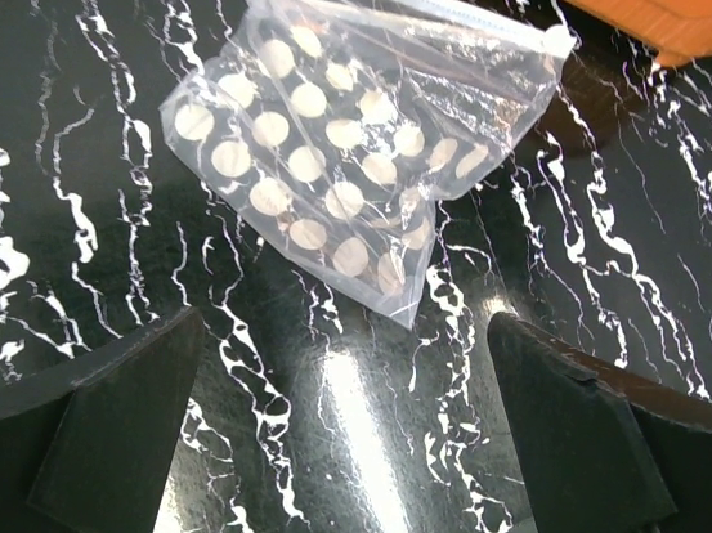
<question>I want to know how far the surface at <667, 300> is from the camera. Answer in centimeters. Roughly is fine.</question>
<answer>44 centimeters</answer>
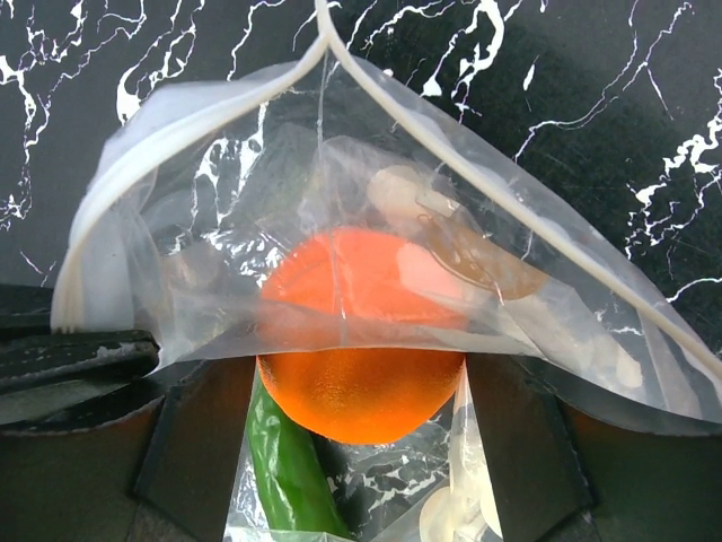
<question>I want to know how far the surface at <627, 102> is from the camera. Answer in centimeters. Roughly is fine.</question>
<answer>17 centimeters</answer>
